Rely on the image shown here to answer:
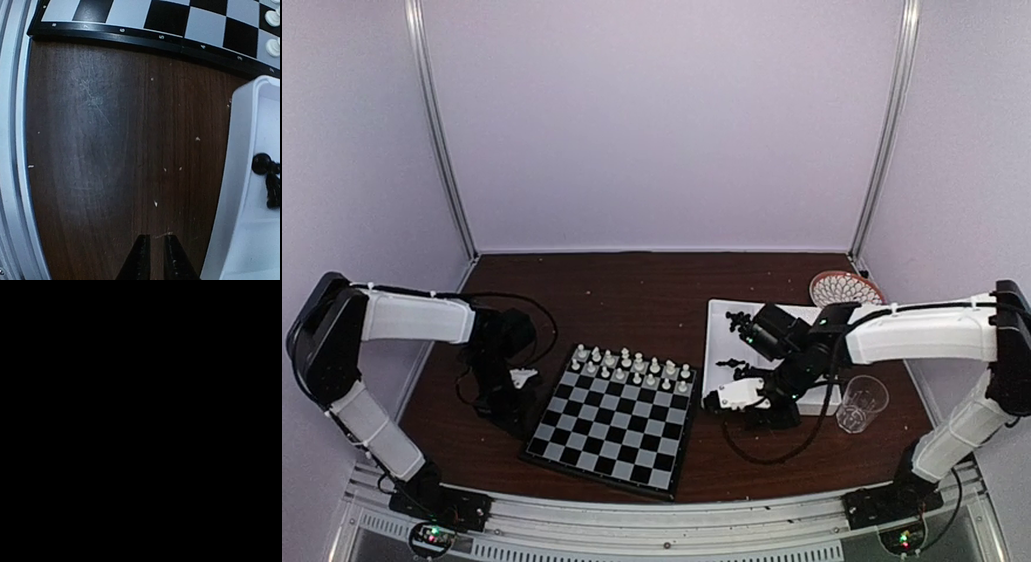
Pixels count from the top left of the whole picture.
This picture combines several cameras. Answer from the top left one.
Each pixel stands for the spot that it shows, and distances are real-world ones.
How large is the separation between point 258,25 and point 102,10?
136 millimetres

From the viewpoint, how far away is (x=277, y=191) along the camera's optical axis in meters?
0.140

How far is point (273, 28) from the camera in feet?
0.429

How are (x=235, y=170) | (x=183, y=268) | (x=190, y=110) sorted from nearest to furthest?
1. (x=183, y=268)
2. (x=235, y=170)
3. (x=190, y=110)

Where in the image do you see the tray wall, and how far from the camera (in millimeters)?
(236, 175), 130 millimeters

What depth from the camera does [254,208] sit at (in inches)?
5.67

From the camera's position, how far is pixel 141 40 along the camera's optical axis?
0.141 metres

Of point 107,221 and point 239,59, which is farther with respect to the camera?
point 107,221

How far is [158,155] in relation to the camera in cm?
15.9

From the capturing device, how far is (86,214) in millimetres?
166

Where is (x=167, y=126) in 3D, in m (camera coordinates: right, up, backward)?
(0.022, 0.011, -0.157)

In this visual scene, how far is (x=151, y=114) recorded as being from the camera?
15.8cm

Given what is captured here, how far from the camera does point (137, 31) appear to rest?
140 millimetres

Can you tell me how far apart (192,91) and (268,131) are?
0.077 metres

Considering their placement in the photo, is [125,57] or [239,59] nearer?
[239,59]

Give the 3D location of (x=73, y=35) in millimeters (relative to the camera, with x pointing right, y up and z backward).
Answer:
(-57, 87, -145)

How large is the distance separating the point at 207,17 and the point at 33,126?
18.0 cm

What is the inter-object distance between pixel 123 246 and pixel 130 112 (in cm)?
12.1
